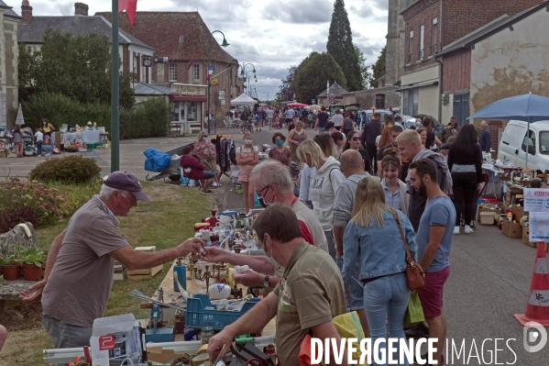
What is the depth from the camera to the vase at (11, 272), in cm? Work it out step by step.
Edge pixels: (1, 270), (19, 270)
Physical span across the line of sight ≈ 23.4 cm
Span in pixels = 19 − 1 = 18 px
Focal length ≈ 690 px
Distance = focal length × physical span ÷ span in pixels = 690 × 23.4 ÷ 18 = 897.0 cm
